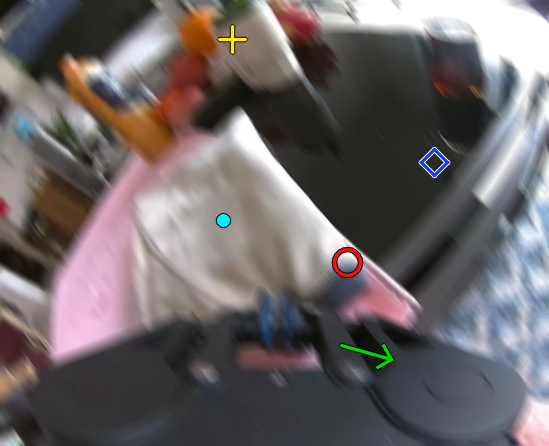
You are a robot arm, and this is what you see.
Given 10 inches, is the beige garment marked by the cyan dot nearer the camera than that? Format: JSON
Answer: {"value": true}
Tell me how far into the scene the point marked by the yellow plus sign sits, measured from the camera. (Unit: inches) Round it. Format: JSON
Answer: {"value_in": 11}
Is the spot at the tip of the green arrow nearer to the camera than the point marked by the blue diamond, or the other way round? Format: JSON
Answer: {"value": "spot at the tip of the green arrow"}
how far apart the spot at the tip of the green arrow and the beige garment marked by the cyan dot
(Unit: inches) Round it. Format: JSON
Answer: {"value_in": 7}
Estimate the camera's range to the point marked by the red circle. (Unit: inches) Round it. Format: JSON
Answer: {"value_in": 6}
